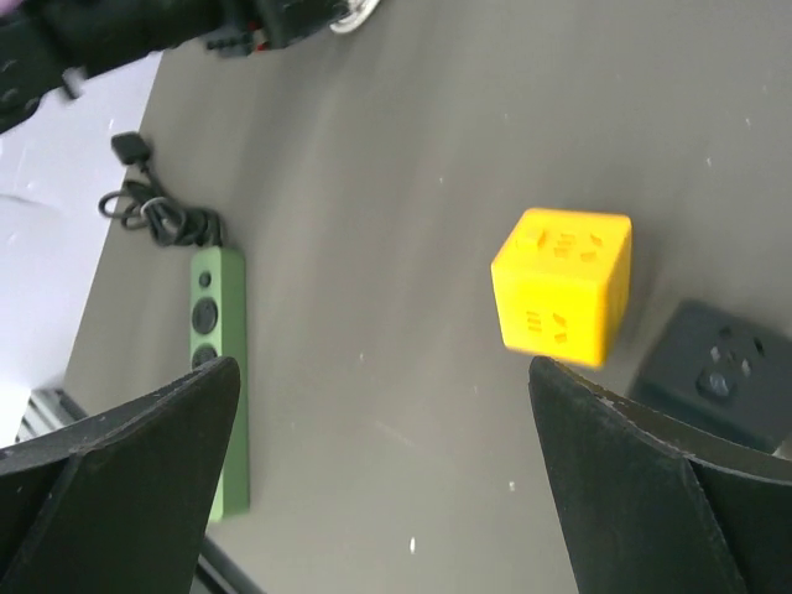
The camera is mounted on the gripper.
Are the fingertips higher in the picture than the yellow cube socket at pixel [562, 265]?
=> no
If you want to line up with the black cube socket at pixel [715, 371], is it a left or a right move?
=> right
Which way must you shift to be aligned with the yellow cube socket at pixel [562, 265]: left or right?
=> right
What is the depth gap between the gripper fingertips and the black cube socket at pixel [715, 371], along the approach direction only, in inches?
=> around 1.1 inches
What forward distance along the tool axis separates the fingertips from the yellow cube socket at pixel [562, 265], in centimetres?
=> around 9.1 centimetres
